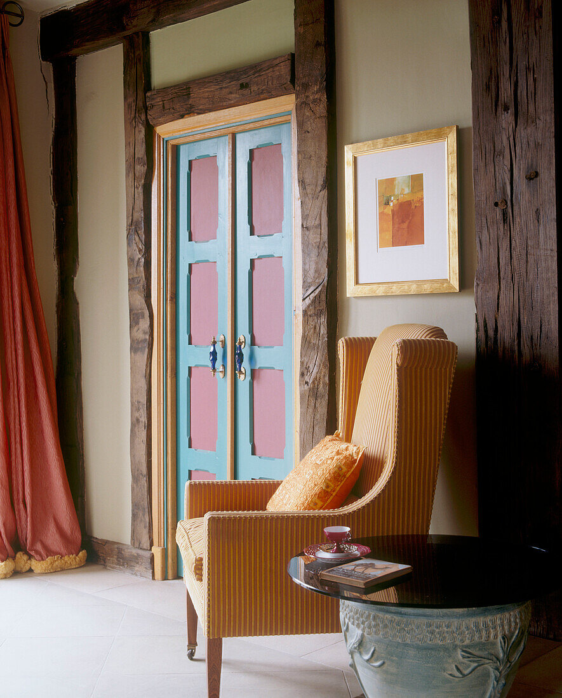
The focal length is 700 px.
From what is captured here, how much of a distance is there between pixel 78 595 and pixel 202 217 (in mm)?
1816

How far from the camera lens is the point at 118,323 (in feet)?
11.9

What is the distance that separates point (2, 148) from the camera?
3.50 meters

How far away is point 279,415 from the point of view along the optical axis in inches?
123

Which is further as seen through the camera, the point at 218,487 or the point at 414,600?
the point at 218,487

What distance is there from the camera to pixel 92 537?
12.2 ft

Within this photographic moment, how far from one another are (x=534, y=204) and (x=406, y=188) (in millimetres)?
507

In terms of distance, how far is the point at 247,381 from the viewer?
126 inches

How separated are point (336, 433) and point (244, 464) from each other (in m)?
0.85

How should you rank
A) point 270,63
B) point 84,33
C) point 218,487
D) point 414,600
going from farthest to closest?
point 84,33
point 270,63
point 218,487
point 414,600

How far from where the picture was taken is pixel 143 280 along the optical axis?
11.3ft

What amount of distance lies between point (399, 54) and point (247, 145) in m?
0.81

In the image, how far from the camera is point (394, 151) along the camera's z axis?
8.77 feet

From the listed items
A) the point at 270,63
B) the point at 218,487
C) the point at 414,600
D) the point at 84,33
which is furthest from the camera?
the point at 84,33

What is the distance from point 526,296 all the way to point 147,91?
2.13m

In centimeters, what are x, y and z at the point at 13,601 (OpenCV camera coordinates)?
(-115, 109, 304)

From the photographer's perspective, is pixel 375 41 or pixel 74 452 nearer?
pixel 375 41

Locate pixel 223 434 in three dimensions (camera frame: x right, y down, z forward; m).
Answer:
(-0.27, 0.40, 3.28)

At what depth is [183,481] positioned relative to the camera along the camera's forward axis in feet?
11.3

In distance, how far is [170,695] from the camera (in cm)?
215

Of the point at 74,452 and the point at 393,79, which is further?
the point at 74,452

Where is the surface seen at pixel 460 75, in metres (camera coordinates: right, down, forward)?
(0.64, -0.98, 2.52)

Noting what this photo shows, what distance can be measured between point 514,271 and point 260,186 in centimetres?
127
